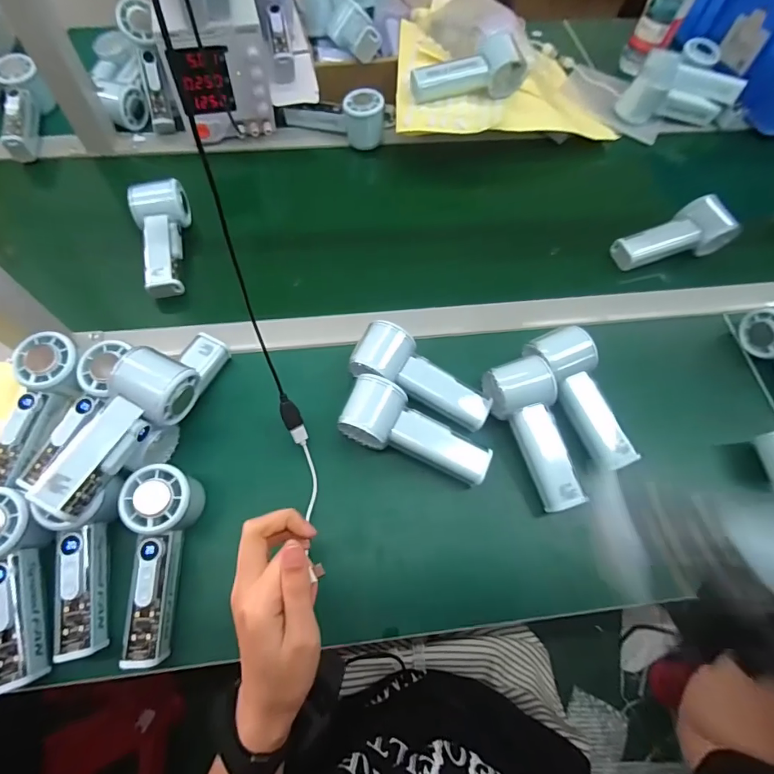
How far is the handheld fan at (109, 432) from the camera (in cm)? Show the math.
Edge pixels: (171, 357), (58, 520)
Real size ≈ 16.9 cm
Size in the image = √((171 - 58)² + (520 - 357)²) = 198 px
Focal length ≈ 430 px
Depth = focal length · real size / size in the image = 430 · 16.9 / 198 = 36.7 cm
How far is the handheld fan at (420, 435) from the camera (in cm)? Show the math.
Edge pixels: (347, 398), (488, 469)
Real size ≈ 15.6 cm
Size in the image = √((488 - 347)² + (469 - 398)²) = 158 px
Depth = focal length · real size / size in the image = 430 · 15.6 / 158 = 42.5 cm
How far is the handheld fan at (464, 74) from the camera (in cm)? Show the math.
Edge pixels: (417, 102), (522, 54)
Real size ≈ 16.0 cm
Size in the image = √((522 - 417)² + (102 - 54)²) = 115 px
Depth = focal length · real size / size in the image = 430 · 16.0 / 115 = 59.8 cm
